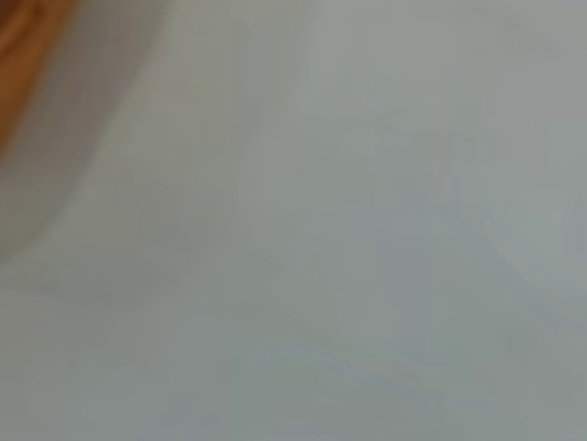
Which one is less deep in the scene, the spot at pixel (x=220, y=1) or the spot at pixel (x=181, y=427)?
the spot at pixel (x=181, y=427)

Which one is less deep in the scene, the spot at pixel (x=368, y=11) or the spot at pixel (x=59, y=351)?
the spot at pixel (x=59, y=351)

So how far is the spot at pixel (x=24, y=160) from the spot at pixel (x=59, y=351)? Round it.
roughly 9cm

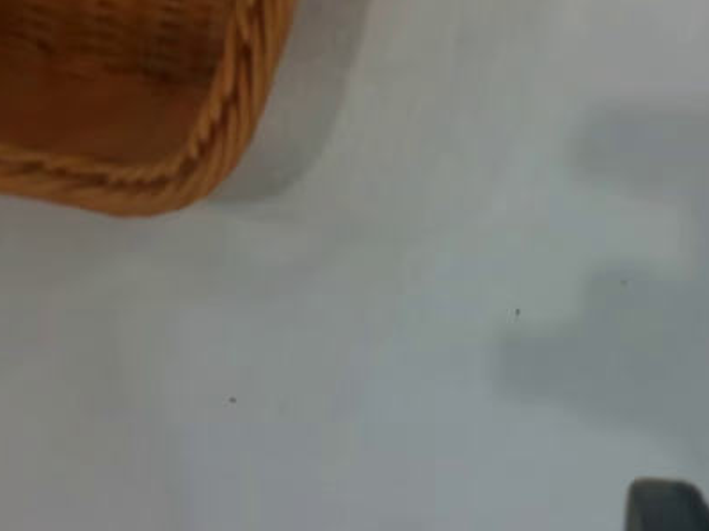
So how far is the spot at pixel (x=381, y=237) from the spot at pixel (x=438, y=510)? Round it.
roughly 10cm

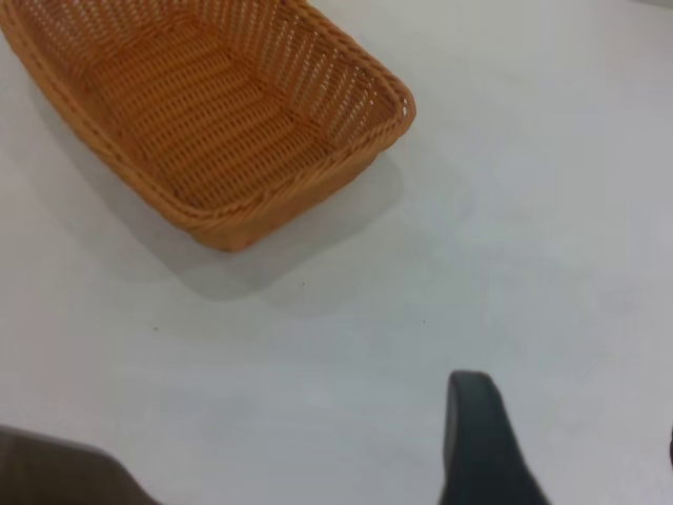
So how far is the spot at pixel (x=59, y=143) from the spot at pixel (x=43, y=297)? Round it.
roughly 14cm

